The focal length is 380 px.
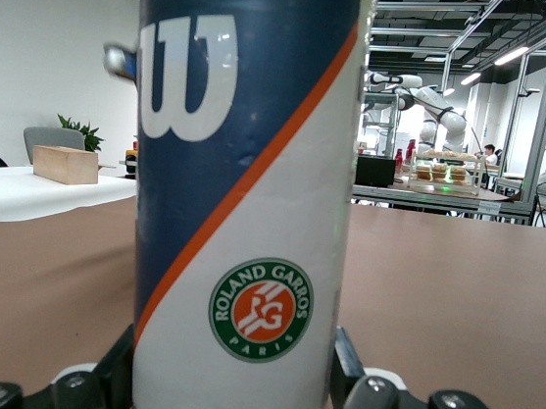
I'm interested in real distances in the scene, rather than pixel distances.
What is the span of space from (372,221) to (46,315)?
0.71 metres

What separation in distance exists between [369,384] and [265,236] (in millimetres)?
55

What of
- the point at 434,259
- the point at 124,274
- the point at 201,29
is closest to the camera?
the point at 201,29

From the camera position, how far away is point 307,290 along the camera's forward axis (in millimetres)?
108

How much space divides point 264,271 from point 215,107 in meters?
0.04

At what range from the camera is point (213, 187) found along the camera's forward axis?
9.6 cm

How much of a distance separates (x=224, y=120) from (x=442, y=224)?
3.099 ft

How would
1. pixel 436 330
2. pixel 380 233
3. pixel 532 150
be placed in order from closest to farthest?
pixel 436 330 < pixel 380 233 < pixel 532 150

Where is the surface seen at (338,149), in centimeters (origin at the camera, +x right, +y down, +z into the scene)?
(1.8, -1.5, 10.3)

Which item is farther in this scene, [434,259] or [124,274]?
[434,259]

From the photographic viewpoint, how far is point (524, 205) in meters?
1.58

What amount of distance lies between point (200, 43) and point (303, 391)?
0.334 ft

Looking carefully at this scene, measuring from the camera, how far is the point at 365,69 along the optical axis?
0.11 meters

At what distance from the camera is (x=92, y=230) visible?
591 millimetres

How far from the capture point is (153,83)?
0.10m

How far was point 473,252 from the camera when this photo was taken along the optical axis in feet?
2.23

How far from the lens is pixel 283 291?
0.345ft

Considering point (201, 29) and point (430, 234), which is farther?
point (430, 234)

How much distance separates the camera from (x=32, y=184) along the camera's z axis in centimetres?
100.2

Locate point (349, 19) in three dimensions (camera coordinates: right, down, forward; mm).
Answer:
(19, -46, 95)

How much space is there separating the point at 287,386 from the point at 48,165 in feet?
4.06

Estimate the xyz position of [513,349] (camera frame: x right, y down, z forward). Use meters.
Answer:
(0.213, 0.129, 0.339)

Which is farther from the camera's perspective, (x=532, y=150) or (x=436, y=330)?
(x=532, y=150)
